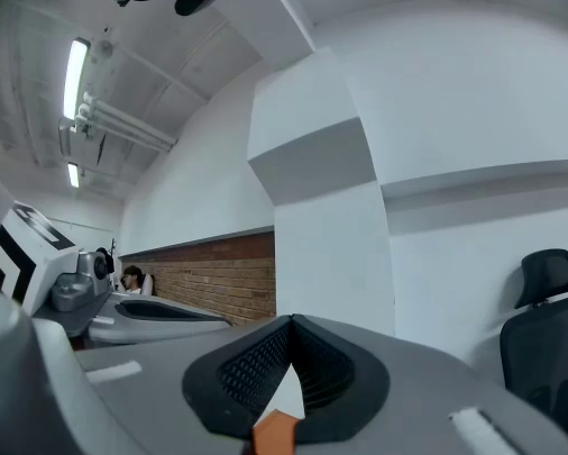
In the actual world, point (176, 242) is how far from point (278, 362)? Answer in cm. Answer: Roughly 151.7 centimeters
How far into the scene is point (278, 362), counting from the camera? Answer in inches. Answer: Roughly 3.2 inches
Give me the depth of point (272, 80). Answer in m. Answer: Roughly 0.671 meters
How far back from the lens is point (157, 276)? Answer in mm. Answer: Roughly 1817 millimeters
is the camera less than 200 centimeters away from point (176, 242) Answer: Yes
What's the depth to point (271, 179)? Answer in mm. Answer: Roughly 623 millimeters
